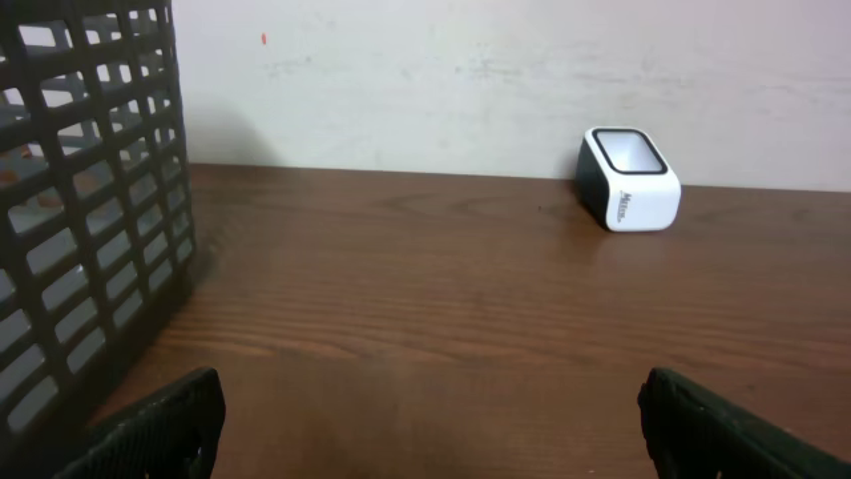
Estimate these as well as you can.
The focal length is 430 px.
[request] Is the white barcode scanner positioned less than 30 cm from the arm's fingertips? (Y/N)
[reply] N
